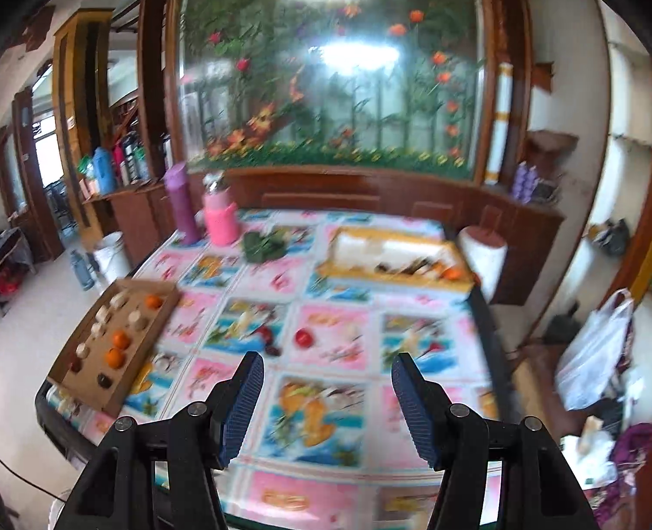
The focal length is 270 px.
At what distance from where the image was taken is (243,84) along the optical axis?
119.8 centimetres

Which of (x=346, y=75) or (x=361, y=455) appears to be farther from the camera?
(x=346, y=75)

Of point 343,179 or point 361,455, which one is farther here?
point 343,179

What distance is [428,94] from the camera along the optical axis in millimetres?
1152

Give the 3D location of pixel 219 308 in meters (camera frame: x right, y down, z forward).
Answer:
(-0.203, 0.079, 0.473)

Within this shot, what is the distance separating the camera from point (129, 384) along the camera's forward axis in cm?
30.6

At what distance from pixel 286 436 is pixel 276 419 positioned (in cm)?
2.9

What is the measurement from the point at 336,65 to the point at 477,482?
1.545 metres

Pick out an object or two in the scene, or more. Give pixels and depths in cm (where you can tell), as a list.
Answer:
- pink bottle (220, 222): 62.6 cm
- yellow tray (396, 276): 48.1 cm
- flat brown box (153, 331): 38.9 cm
- dark round fruit (104, 381)
- purple bottle (181, 207): 61.9 cm
- red fruit (303, 337): 39.1 cm

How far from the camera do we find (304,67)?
1.133 m

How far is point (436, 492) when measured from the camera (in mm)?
201

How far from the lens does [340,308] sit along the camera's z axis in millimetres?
476

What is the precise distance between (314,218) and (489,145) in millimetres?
1158

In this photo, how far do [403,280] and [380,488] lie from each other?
0.356m

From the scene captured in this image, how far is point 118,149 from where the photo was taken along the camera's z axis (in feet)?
4.745

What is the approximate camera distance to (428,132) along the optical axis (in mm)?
1283

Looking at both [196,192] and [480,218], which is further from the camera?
[196,192]

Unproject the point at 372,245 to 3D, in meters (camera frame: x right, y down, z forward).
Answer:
(0.109, -0.047, 0.615)
